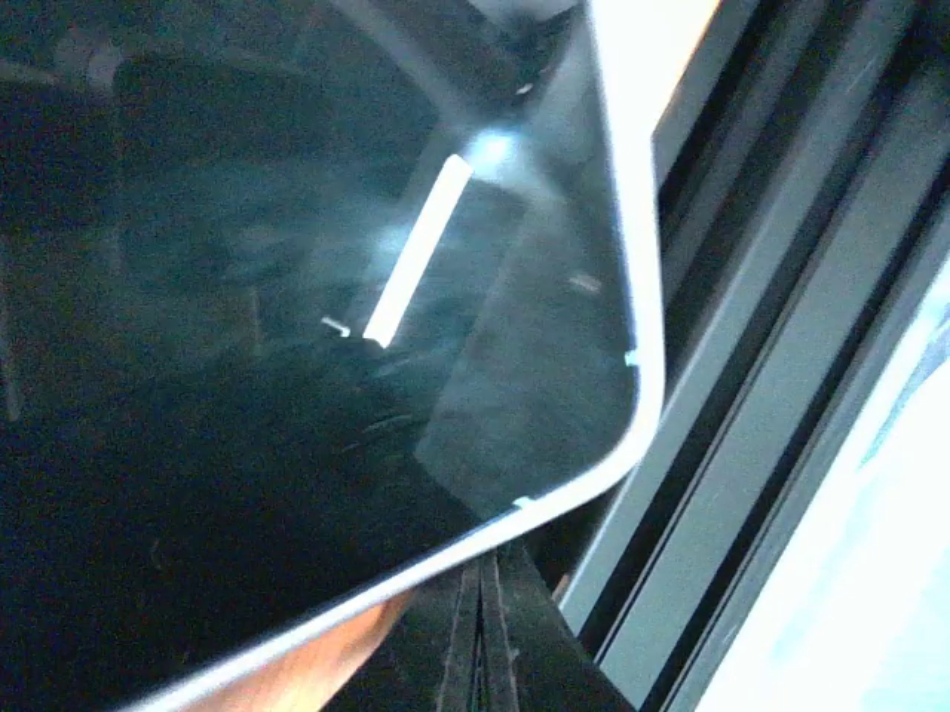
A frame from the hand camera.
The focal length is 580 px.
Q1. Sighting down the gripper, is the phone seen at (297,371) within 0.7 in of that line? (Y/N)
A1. N

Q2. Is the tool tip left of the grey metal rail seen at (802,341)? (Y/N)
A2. Y

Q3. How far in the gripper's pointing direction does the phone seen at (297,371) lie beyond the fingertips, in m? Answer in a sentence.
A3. Along where the gripper points, the separation between its tips and the phone seen at (297,371) is 0.011 m.

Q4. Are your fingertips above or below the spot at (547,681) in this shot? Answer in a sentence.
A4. In the shot, the fingertips are above the spot at (547,681).

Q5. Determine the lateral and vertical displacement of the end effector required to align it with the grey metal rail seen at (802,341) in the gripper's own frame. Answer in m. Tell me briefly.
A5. Move 0.064 m right and 0.027 m up.

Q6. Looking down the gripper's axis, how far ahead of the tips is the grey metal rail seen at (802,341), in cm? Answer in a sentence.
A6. Only counting the approach direction, the grey metal rail seen at (802,341) is forward of the fingertip plane by 3.4 cm.

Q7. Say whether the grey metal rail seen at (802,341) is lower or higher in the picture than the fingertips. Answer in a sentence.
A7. The grey metal rail seen at (802,341) is higher in the picture.

